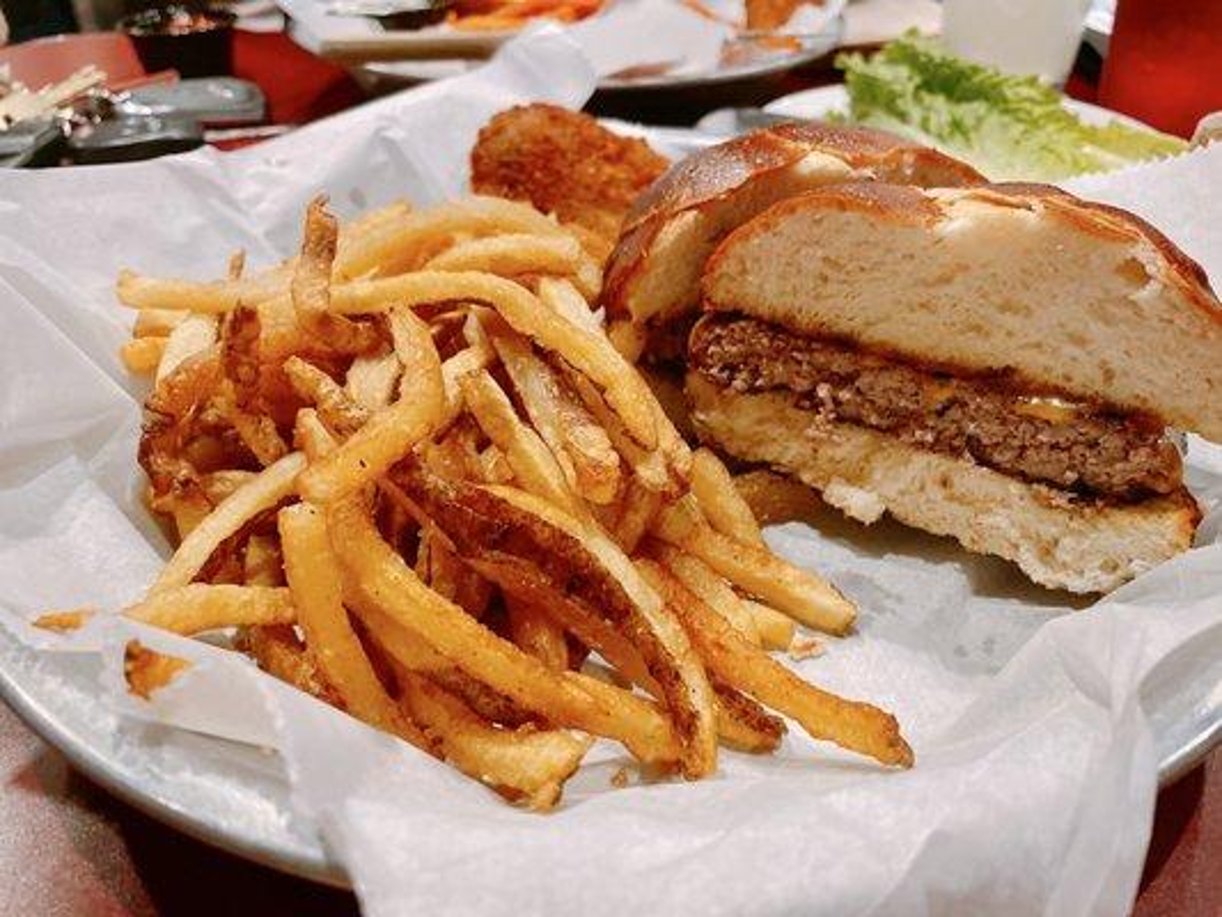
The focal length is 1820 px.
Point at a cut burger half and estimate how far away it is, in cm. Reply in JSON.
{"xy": [730, 205], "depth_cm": 39.7}
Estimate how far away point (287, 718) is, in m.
0.291
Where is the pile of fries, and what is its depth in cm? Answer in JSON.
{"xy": [466, 507], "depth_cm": 32.2}
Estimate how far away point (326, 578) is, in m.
0.314
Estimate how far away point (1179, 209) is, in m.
0.422
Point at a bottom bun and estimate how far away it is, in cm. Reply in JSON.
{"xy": [945, 494], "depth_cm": 38.4}
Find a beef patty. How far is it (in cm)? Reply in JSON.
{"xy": [945, 411], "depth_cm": 38.3}
